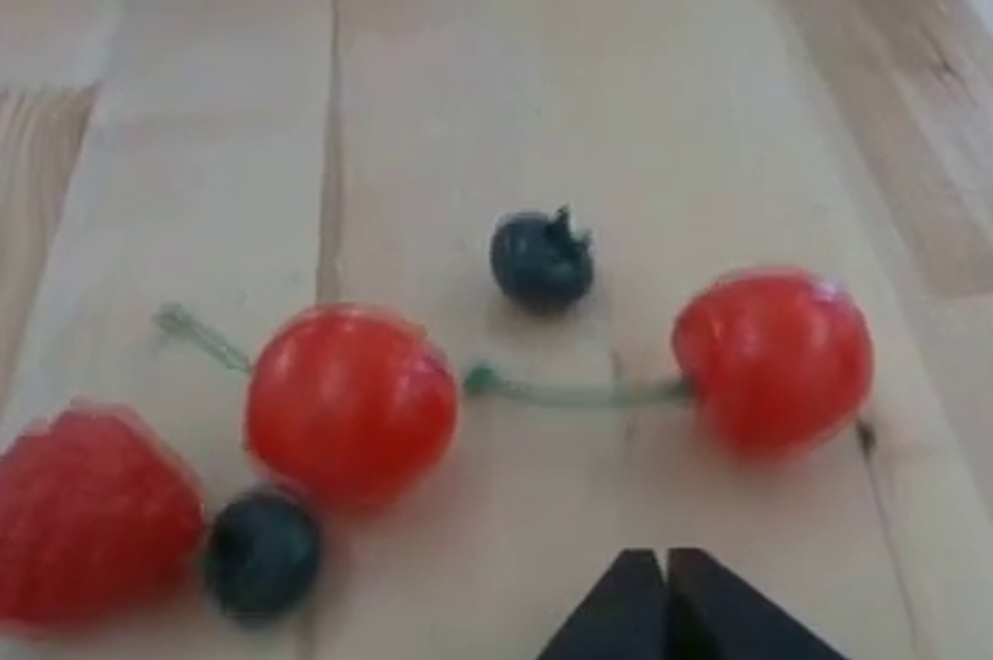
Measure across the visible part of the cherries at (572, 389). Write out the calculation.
Physical size ≈ 7.7 cm
Endpoints: (244, 409), (870, 371)
Size in pixels = √((870 - 244)² + (409 - 371)²) = 627 px
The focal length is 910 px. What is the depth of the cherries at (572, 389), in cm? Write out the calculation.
Distance = focal length × physical size / size in pixels = 910 × 7.7 / 627 = 11.2 cm
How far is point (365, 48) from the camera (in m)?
0.178
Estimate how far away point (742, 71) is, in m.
0.175
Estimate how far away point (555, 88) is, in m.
0.171
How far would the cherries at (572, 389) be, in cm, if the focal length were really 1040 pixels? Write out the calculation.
Distance = focal length × physical size / size in pixels = 1040 × 7.7 / 627 = 12.8 cm
